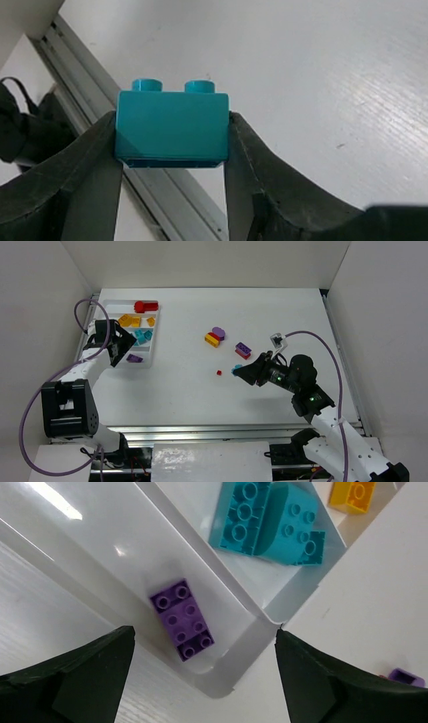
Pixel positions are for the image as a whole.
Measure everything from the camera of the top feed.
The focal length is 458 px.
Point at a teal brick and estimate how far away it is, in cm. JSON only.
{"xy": [172, 126], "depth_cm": 12.7}
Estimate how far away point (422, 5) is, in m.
0.340
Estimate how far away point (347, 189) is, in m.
0.329
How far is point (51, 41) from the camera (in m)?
0.774
